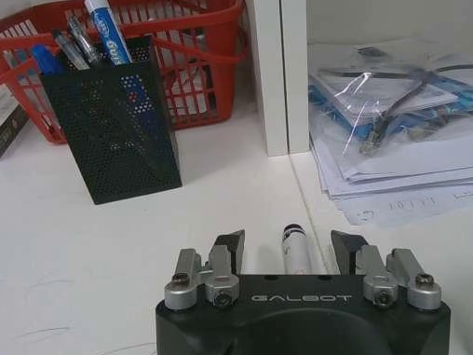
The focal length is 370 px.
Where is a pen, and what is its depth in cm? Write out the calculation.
Position in the image: (295, 248)
Edge pixels: (282, 251), (309, 248)
Span in the image = sqrt((309 - 282)^2 + (251 - 248)^2) = 27 px
Real span: about 1.7 cm
Depth = focal length * real span / span in the image = 370 * 1.7 / 27 = 23.3 cm
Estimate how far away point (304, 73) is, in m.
0.295
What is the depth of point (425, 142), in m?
0.313
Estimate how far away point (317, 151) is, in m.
0.322
